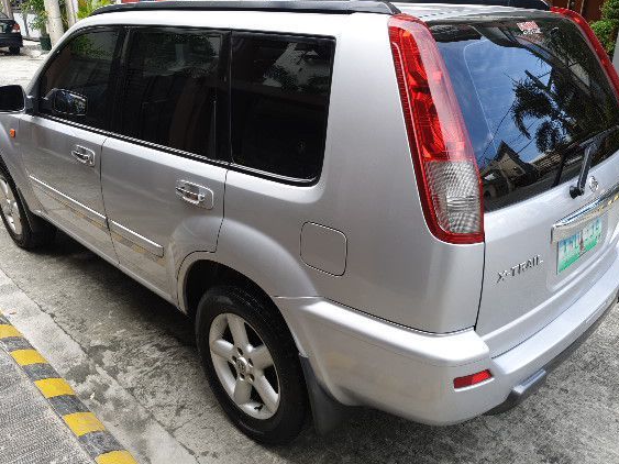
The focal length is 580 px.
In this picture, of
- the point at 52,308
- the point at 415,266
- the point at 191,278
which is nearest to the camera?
the point at 415,266

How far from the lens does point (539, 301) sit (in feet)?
6.70

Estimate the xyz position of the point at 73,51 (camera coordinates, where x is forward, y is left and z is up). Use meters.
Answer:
(3.43, 1.40, 1.07)

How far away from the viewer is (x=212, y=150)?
2.41 metres

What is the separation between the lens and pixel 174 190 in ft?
8.38

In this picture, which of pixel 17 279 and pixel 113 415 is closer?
pixel 113 415

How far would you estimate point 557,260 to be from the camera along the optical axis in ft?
6.79

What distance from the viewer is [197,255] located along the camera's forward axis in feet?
8.19

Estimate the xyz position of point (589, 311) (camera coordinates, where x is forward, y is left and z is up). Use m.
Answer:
(2.30, -1.12, -0.32)

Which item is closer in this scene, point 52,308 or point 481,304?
point 481,304

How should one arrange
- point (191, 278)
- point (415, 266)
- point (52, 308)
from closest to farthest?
point (415, 266) < point (191, 278) < point (52, 308)

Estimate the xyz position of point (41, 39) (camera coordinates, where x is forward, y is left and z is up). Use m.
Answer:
(19.21, 8.89, 6.39)

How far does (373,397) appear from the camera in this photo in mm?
1991

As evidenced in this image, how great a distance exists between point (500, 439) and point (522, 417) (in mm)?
204

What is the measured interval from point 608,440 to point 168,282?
7.11ft

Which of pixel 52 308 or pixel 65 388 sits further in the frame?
pixel 52 308

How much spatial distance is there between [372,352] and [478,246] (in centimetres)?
49

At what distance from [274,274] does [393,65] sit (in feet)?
2.79

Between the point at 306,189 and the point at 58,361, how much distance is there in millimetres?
2044

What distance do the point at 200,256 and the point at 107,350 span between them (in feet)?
4.13

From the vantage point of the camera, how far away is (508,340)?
6.37ft

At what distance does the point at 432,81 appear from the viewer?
5.68 feet

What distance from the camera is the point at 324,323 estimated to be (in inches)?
78.8
